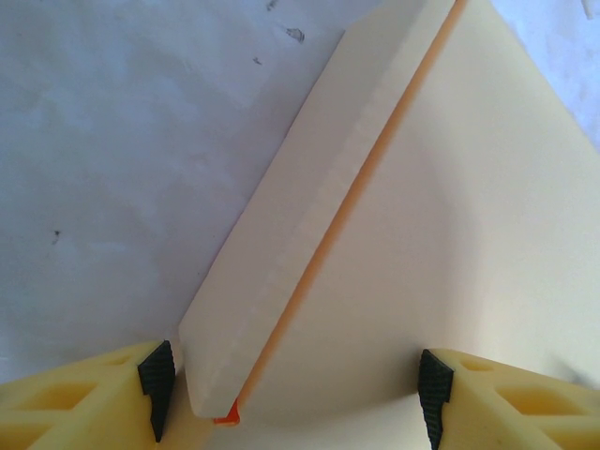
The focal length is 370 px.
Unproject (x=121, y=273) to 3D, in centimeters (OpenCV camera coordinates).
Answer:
(-4.5, 1.2, 9.6)

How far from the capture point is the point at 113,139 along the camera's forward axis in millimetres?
89

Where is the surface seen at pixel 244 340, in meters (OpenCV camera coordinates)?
(-0.010, 0.022, 0.073)

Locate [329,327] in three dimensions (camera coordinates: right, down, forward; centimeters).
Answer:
(0.8, 2.2, 8.3)

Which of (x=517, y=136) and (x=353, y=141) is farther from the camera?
(x=517, y=136)

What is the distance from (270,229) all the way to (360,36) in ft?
0.192

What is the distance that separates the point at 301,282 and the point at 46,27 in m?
0.078

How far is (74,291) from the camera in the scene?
0.301 ft

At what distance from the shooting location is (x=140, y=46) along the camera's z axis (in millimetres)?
87

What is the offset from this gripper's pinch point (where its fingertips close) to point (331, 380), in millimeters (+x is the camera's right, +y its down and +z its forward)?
(8, 1, -8)

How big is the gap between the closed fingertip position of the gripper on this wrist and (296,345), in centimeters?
1.7

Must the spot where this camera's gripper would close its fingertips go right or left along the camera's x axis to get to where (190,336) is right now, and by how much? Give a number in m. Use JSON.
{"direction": "left", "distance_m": 0.027}

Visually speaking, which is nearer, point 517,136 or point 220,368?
point 220,368

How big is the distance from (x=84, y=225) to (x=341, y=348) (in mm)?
69

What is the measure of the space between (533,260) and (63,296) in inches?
5.25

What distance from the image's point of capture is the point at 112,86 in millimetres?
86

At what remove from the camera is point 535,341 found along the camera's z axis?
0.118 metres

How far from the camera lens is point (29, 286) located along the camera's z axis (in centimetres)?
8.8

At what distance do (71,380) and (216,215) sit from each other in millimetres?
51

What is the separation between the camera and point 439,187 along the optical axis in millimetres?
93

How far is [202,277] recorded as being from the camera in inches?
4.14

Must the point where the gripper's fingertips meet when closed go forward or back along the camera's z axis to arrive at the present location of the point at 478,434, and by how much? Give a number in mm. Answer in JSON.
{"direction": "back", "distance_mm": 28}

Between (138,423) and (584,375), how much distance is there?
0.151 m

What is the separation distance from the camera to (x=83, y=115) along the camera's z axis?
0.279 ft
